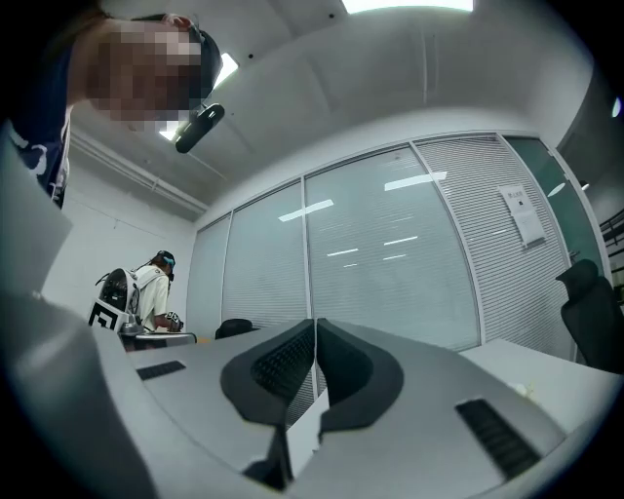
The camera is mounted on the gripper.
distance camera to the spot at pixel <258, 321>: 45.9 inches
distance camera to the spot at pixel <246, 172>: 80.0 inches
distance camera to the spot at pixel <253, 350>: 2.5 inches
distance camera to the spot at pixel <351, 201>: 44.3 inches
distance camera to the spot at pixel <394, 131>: 45.3 inches
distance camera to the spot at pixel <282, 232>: 52.4 inches
